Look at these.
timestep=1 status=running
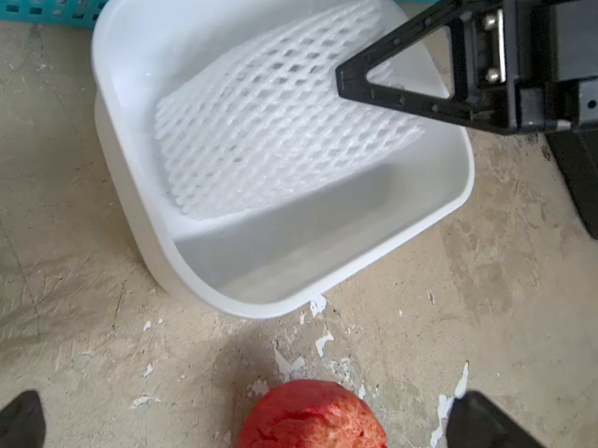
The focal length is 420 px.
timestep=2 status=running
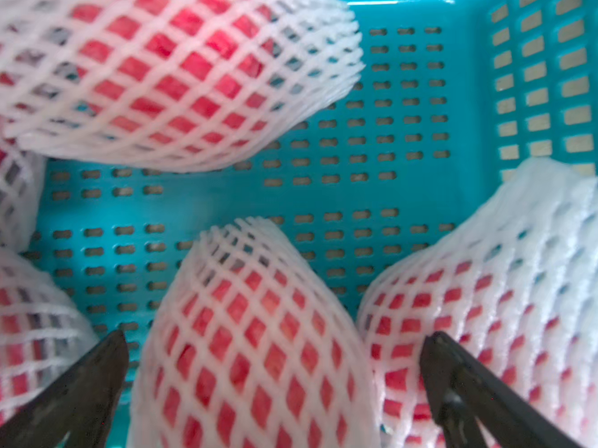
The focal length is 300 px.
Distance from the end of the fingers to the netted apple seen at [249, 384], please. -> about 1.8 centimeters
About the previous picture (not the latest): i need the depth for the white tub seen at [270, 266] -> about 26.0 centimeters
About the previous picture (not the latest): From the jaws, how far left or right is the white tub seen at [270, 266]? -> 1.3 centimeters to the right
